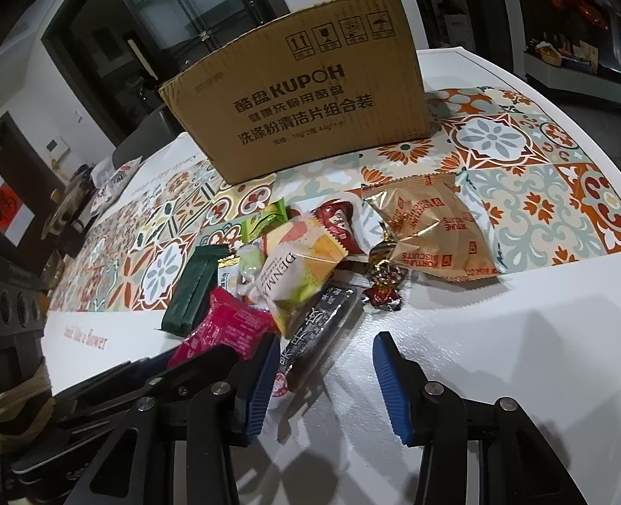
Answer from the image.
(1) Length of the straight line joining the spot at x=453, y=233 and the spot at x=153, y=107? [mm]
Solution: 3390
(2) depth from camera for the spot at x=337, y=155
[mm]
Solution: 254
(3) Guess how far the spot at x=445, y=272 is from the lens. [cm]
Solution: 12.0
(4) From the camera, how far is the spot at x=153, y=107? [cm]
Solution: 233.7
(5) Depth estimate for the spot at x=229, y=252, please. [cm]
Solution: 22.1
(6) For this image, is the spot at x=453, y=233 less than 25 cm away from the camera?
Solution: yep
